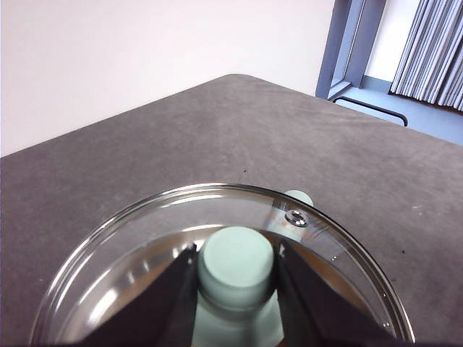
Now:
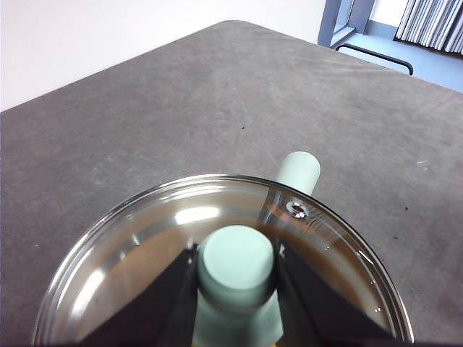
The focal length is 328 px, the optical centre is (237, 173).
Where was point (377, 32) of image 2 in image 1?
[372, 86]
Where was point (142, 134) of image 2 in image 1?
[149, 175]
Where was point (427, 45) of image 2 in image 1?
[421, 98]
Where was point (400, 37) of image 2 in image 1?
[394, 91]
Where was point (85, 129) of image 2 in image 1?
[95, 170]
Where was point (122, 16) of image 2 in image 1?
[136, 68]
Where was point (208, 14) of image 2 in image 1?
[214, 68]
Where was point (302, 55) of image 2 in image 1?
[300, 106]
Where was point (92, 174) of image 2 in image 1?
[100, 212]
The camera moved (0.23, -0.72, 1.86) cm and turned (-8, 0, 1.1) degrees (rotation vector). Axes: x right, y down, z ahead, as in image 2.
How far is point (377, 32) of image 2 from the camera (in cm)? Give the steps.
Match in image 1: (372, 86)
Lens distortion: small
Corrected for the turn = (372, 86) rotated by (8, 0, -1.1) degrees = (376, 32)
Shift in x = 376 − 377 = -1 px, too small to triangulate
Estimated depth ≈ 300.7 cm
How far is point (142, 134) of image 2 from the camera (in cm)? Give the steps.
Match in image 1: (149, 175)
Lens distortion: small
Corrected for the turn = (149, 175) rotated by (8, 0, -1.1) degrees = (148, 131)
Shift in x = 148 − 142 = 6 px, too small to triangulate
Estimated depth ≈ 46.5 cm
